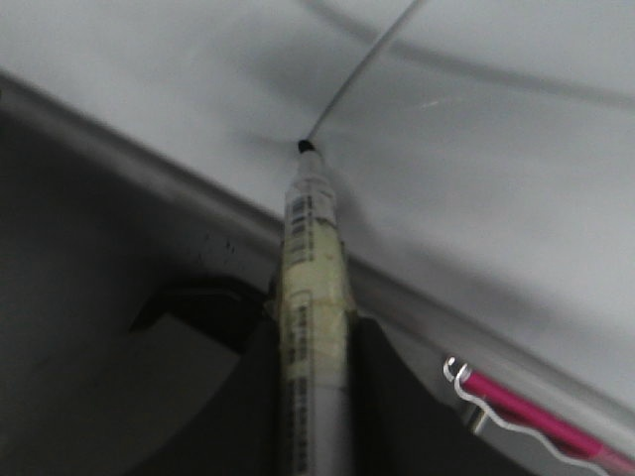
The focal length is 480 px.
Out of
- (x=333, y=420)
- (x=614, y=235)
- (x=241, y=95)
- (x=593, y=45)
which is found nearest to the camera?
(x=333, y=420)

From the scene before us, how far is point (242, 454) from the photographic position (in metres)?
0.07

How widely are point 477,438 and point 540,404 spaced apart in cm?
12.0

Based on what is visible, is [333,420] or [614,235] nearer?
[333,420]

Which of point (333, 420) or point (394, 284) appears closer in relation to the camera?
point (333, 420)

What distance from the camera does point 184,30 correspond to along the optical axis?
0.485ft

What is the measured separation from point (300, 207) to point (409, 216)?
0.04 m

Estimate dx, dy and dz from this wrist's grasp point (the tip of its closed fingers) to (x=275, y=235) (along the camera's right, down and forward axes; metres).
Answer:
(-0.018, -0.029, 0.064)

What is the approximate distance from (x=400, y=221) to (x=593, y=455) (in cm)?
26.6

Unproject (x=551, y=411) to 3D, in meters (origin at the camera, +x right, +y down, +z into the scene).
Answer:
(0.080, 0.064, 0.171)

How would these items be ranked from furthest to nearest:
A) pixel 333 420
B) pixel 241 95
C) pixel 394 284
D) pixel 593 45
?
1. pixel 394 284
2. pixel 241 95
3. pixel 593 45
4. pixel 333 420

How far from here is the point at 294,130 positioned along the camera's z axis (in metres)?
0.15

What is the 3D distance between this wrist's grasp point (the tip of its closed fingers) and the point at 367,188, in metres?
0.06

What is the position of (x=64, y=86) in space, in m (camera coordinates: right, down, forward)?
(-0.095, -0.052, 0.181)

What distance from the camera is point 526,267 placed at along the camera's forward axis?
14.9 centimetres

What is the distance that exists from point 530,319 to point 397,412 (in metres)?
0.10

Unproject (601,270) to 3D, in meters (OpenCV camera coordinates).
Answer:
(0.080, 0.012, 0.140)

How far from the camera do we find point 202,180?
0.598 ft

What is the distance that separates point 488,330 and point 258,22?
0.411ft

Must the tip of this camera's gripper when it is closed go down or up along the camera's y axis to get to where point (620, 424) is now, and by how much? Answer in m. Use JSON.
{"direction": "down", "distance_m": 0.035}

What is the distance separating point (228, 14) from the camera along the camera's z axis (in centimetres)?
13.9

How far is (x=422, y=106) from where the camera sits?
13.3cm

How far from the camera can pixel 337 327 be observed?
101 millimetres

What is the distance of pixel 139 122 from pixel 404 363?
0.13 meters

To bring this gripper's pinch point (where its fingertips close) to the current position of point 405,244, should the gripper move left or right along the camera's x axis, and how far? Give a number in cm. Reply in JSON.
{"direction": "right", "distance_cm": 2.7}

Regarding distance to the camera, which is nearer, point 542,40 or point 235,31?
point 542,40

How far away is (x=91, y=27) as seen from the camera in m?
0.16
